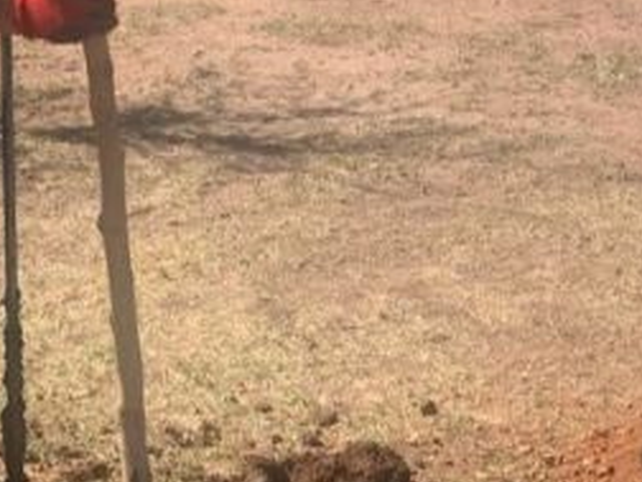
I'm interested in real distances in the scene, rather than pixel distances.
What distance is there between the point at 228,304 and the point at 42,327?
1.64ft

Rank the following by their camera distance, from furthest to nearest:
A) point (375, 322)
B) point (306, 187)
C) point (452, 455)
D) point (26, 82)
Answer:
1. point (26, 82)
2. point (306, 187)
3. point (375, 322)
4. point (452, 455)

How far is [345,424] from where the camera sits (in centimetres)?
412

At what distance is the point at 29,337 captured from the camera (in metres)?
4.59

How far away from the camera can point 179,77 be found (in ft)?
23.6

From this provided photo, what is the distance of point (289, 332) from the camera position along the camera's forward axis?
4.65 m

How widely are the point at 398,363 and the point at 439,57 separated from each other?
3206 mm

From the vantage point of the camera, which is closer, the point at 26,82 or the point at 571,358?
the point at 571,358

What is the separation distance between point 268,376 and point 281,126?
2253 millimetres

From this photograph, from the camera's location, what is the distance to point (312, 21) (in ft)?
26.6

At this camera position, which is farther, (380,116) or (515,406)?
(380,116)

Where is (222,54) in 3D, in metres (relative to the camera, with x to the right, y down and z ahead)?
(-0.41, -0.78, 7.54)

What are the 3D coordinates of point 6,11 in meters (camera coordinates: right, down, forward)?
(-0.41, -0.30, 2.39)

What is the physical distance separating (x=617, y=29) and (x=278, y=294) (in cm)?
350

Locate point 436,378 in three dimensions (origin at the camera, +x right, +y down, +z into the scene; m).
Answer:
(0.28, 0.34, 4.36)

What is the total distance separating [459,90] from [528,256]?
189cm

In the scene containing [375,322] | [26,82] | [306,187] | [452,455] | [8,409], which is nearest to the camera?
[8,409]

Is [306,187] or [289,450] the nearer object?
[289,450]

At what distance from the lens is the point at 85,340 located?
4571 mm

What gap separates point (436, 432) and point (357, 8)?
4.55 meters

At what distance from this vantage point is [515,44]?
7.64 meters

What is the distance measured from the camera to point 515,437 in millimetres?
4049

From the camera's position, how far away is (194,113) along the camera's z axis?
668cm
